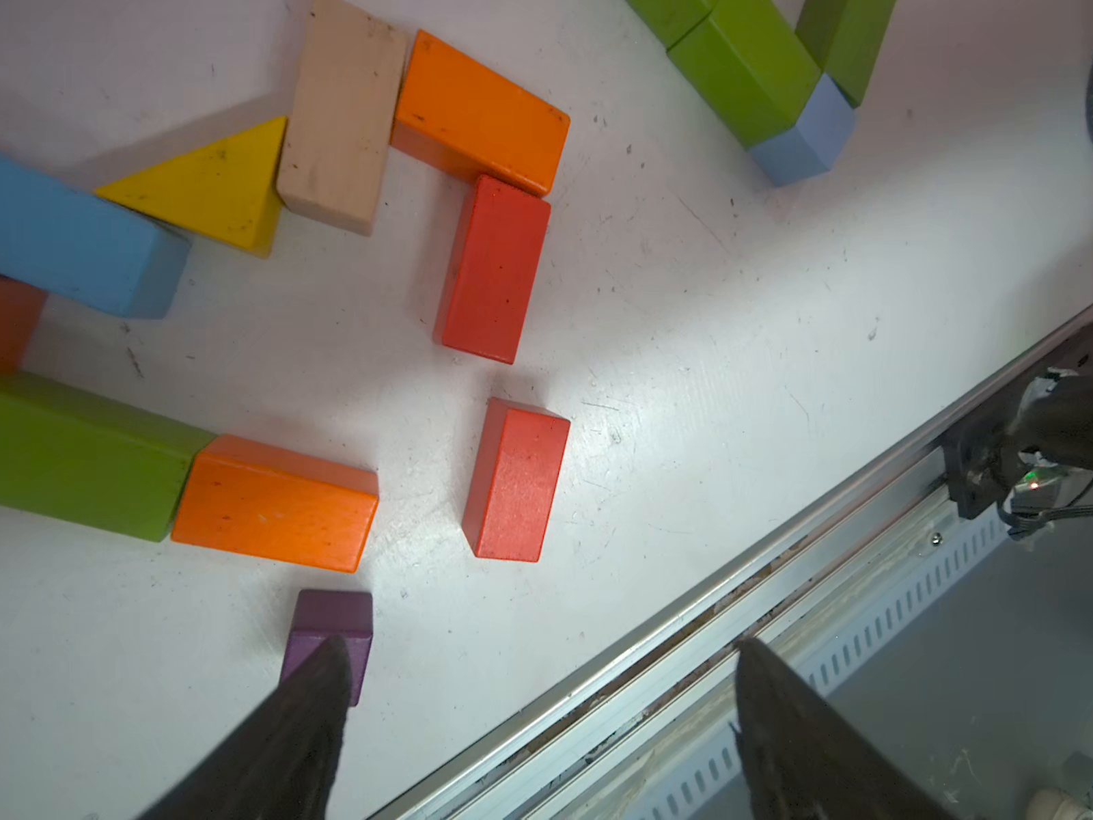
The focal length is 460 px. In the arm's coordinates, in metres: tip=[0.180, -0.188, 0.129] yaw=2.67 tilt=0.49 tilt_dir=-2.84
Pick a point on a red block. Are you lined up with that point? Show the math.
Red block: at (522, 445)
Where the gripper would land: (439, 486)
Gap right in the picture ≈ 0.029 m
Gap up in the picture ≈ 0.022 m
Picture right, in the arm's axes = (cos(yaw), sin(yaw)) = (cos(2.67), sin(2.67)) = (-0.891, 0.454)
Picture up, in the arm's axes = (-sin(yaw), cos(yaw)) = (-0.454, -0.891)
Move = gap right · picture right + gap up · picture up = 0.029 · (-0.891, 0.454) + 0.022 · (-0.454, -0.891) = (-0.036, -0.006) m
Goal = tip + move = (0.180, -0.188) + (-0.036, -0.006) = (0.144, -0.194) m
Length of the move = √((-0.036)² + (-0.006)²) = 0.036 m
Lined up (within 0.02 m)? 0.036 ≥ 0.02, so no
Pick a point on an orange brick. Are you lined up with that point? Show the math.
Orange brick: at (271, 502)
Where the gripper would land: (439, 486)
Gap right in the picture ≈ -0.061 m
Gap up in the picture ≈ 0.010 m, ignoring height (the point only appears below the landing spot because of the viewpoint)
Picture right, in the arm's axes = (cos(yaw), sin(yaw)) = (cos(2.67), sin(2.67)) = (-0.891, 0.454)
Picture up, in the arm's axes = (-sin(yaw), cos(yaw)) = (-0.454, -0.891)
Move = gap right · picture right + gap up · picture up = -0.061 · (-0.891, 0.454) + 0.010 · (-0.454, -0.891) = (0.050, -0.037) m
Goal = tip + move = (0.180, -0.188) + (0.050, -0.037) = (0.230, -0.225) m
Length of the move = √(0.050² + (-0.037)²) = 0.062 m
Lined up (within 0.02 m)? 0.062 ≥ 0.02, so no
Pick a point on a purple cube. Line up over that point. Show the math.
Purple cube: at (330, 613)
Where the gripper would land: (439, 486)
Gap right in the picture ≈ -0.047 m
Gap up in the picture ≈ -0.038 m
Picture right, in the arm's axes = (cos(yaw), sin(yaw)) = (cos(2.67), sin(2.67)) = (-0.891, 0.454)
Picture up, in the arm's axes = (-sin(yaw), cos(yaw)) = (-0.454, -0.891)
Move = gap right · picture right + gap up · picture up = -0.047 · (-0.891, 0.454) + (-0.038) · (-0.454, -0.891) = (0.059, 0.013) m
Goal = tip + move = (0.180, -0.188) + (0.059, 0.013) = (0.239, -0.175) m
Length of the move = √(0.059² + 0.013²) = 0.060 m
Lined up before moving (within 0.02 m)? 0.060 ≥ 0.02, so no
